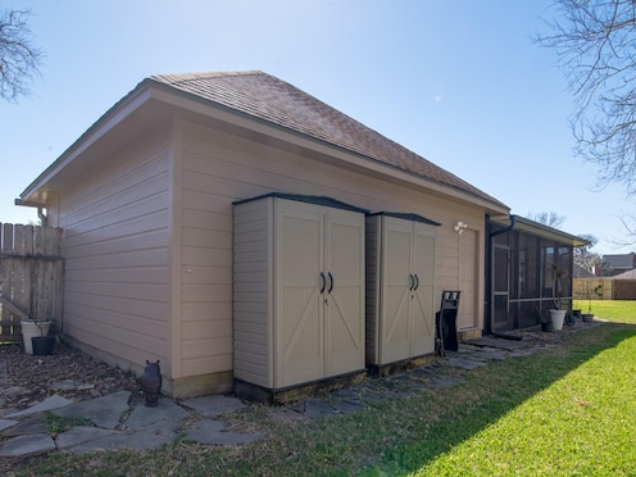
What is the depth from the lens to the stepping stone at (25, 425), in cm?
310.9
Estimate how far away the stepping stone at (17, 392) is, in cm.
406.8
